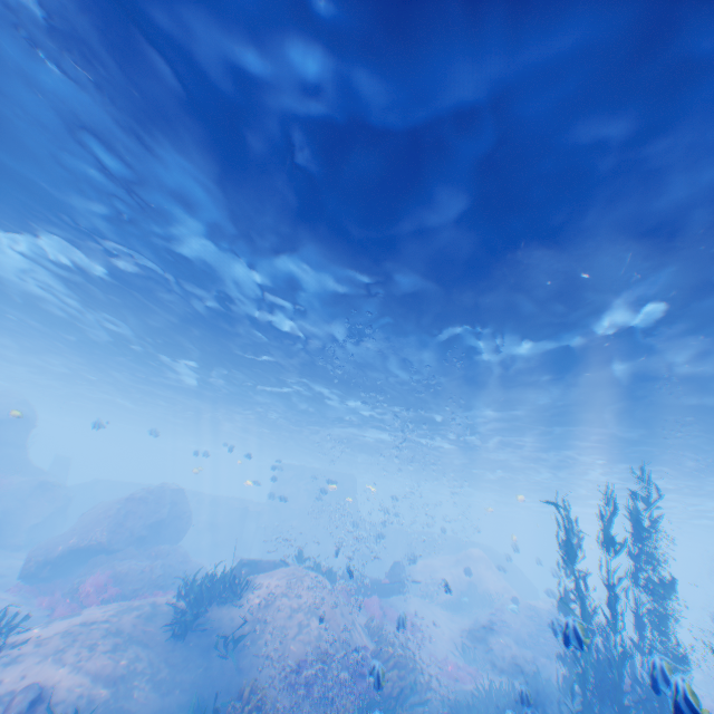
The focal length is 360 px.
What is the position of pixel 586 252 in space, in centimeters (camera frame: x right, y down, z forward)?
(555, -253, 865)

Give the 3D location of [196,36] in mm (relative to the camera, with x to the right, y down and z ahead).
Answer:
(-2715, -5440, 6055)

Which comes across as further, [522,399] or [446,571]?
[446,571]

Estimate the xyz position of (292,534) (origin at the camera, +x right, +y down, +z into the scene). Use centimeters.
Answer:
(-643, 1783, 3578)

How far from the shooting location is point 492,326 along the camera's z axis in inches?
481

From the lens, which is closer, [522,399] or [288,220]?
[288,220]

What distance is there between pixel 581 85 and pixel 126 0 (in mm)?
7452

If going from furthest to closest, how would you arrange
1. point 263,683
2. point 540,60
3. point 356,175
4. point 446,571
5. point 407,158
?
1. point 446,571
2. point 263,683
3. point 356,175
4. point 407,158
5. point 540,60

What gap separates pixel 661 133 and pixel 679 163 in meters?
0.82

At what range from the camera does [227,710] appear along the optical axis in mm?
9266

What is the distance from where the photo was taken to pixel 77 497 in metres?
36.6

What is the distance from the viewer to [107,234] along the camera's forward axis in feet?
38.0

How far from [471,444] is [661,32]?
2490 centimetres

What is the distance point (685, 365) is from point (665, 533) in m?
57.6

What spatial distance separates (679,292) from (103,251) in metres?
17.7

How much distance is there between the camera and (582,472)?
92.5 ft

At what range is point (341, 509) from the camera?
39.8m

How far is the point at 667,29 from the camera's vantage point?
194 inches

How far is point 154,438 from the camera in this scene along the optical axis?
6406cm

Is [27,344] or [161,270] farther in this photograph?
[27,344]

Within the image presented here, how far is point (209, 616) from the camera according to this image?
12.3 m

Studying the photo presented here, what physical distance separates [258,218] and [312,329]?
233 inches

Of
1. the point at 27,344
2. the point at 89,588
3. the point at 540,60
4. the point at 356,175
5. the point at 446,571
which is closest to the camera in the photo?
the point at 540,60
